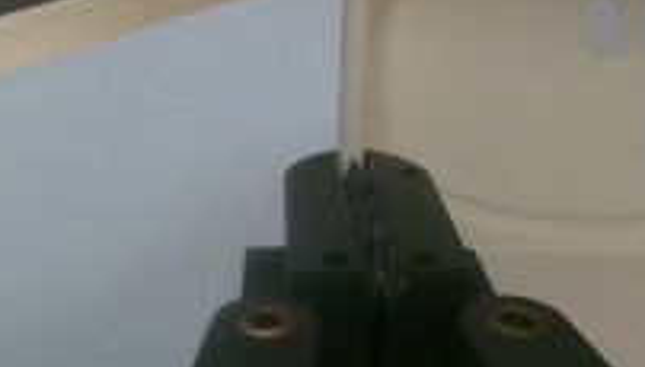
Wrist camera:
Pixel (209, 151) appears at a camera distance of 32.5 cm.
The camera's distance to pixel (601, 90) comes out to 10.9 cm.
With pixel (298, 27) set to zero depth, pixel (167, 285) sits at -15.9 cm.
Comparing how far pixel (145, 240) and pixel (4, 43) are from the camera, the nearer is pixel (145, 240).
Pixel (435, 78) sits 10.7 cm from the camera.
